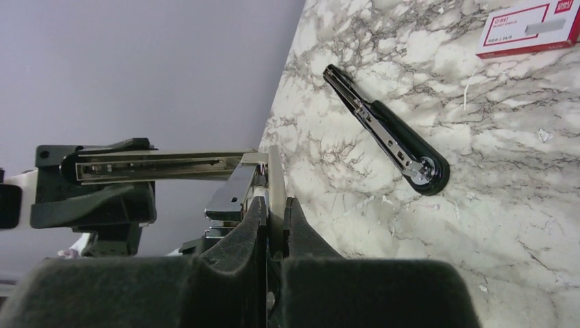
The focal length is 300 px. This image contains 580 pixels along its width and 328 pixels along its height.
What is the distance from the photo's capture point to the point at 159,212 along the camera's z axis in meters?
0.77

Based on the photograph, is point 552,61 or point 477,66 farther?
point 477,66

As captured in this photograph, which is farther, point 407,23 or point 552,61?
point 407,23

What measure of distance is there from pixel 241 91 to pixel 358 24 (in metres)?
0.37

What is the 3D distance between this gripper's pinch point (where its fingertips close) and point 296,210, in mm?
29

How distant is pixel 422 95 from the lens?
1.076 feet

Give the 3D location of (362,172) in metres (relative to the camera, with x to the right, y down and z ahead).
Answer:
(0.093, 0.009, 0.386)

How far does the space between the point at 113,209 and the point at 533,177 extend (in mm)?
344

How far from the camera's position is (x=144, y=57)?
0.67m

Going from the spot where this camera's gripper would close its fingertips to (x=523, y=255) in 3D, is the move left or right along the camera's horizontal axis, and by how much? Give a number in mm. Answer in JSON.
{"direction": "right", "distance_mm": 171}

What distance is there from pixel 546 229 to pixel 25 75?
84.9 cm

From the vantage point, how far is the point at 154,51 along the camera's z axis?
2.203 ft

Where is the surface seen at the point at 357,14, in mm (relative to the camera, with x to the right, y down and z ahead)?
(110, -253, 493)

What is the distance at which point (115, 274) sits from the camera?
3.2 centimetres

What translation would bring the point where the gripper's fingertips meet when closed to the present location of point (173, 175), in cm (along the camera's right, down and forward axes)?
(-8.3, -1.2, 7.2)

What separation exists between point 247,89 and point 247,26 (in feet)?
0.50

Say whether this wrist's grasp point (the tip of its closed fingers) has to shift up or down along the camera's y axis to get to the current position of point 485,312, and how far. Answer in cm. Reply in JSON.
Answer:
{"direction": "down", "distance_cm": 9.3}

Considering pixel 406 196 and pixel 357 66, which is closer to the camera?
pixel 406 196

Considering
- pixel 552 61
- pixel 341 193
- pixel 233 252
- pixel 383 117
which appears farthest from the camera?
pixel 341 193

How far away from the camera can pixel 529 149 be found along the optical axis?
22.3 centimetres

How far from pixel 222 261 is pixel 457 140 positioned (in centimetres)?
27.2

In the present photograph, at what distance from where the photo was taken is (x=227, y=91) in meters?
0.75

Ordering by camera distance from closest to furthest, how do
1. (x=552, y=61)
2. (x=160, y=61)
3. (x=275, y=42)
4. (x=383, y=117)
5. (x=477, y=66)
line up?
(x=552, y=61) < (x=477, y=66) < (x=383, y=117) < (x=160, y=61) < (x=275, y=42)

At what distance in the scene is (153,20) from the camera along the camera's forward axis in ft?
2.15

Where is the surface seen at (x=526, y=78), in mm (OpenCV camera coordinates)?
(189, -70, 235)

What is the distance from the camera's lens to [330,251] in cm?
8.0

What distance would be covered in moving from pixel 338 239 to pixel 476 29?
283mm
